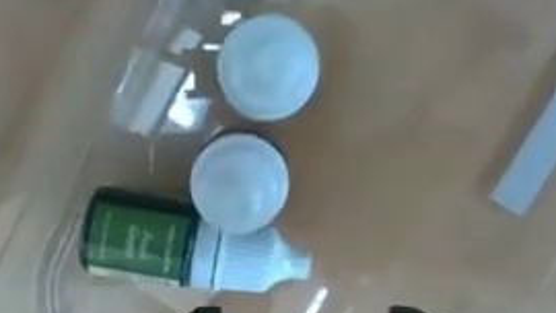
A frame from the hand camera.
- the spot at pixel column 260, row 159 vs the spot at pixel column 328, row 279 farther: the spot at pixel column 328, row 279
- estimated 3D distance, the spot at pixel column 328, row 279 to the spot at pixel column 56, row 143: 7.0 centimeters
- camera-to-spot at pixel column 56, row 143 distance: 15.2 centimeters
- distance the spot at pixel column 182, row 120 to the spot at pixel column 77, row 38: 2.9 centimeters
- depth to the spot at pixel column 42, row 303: 15.6 centimeters
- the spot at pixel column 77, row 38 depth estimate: 15.0 centimeters
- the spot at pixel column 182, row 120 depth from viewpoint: 15.3 centimeters
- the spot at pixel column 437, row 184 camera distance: 15.7 centimeters
